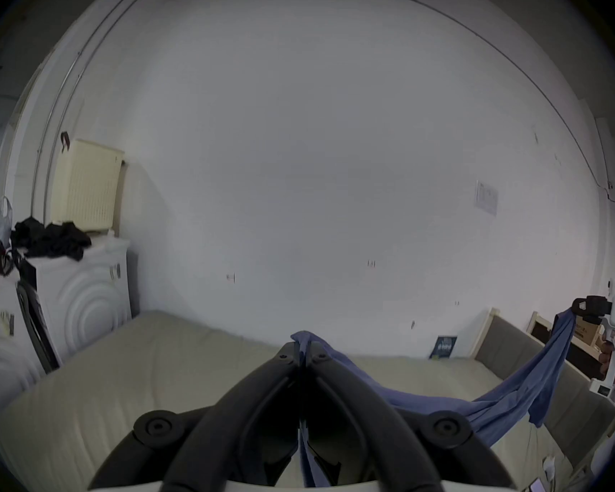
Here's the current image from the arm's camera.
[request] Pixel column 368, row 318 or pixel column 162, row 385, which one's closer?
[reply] pixel column 162, row 385
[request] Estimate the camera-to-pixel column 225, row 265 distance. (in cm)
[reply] approx. 93.6 centimeters
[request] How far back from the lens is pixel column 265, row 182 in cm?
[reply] approx. 88.9 centimeters
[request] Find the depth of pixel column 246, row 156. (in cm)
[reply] approx. 87.3 centimeters
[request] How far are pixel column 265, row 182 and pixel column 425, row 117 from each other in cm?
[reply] approx. 91.5 centimeters
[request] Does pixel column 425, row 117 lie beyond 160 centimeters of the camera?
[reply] no
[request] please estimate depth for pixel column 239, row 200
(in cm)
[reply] approx. 89.9 centimeters
